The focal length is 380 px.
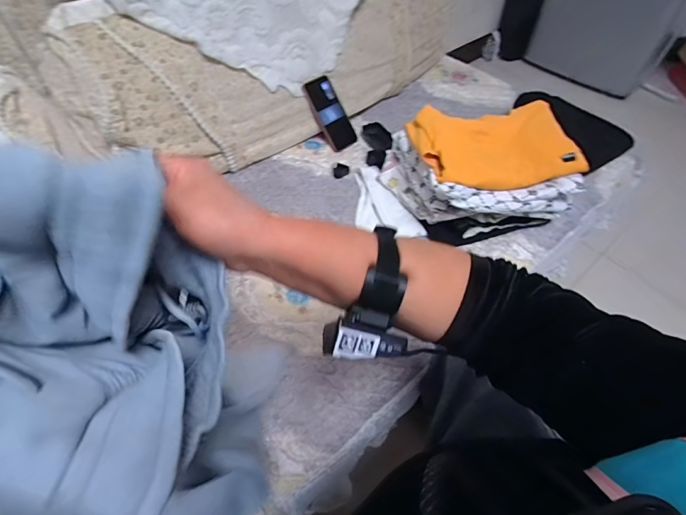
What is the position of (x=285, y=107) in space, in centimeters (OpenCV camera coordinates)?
(-12.1, -32.0, 84.0)

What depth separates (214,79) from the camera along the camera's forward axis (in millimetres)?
721

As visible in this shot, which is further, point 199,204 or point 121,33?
point 121,33

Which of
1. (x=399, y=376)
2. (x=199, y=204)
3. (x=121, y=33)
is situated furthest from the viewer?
(x=121, y=33)

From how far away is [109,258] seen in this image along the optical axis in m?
0.208

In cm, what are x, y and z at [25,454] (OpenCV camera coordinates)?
(-13.5, 8.4, 16.7)

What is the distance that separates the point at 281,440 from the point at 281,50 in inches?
27.79

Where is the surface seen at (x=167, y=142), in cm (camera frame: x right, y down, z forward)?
(-32.0, -20.9, 72.3)

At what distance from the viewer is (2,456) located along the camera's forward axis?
0.163m

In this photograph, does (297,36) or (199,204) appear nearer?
(199,204)

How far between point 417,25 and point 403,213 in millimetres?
482

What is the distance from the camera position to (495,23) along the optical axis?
1529 millimetres

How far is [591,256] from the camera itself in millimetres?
1214

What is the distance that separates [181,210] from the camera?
0.274 metres

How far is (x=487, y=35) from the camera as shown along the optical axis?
156.3cm

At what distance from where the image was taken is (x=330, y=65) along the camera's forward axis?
853 millimetres

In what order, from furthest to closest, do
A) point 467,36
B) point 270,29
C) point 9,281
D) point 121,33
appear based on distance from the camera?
point 467,36 → point 270,29 → point 121,33 → point 9,281

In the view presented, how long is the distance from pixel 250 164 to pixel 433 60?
58.2 cm

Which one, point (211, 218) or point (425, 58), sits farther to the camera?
point (425, 58)

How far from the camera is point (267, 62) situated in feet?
2.512

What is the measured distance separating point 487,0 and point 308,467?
1.691 metres

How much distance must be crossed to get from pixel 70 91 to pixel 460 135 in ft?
2.099

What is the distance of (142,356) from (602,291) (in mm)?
1477
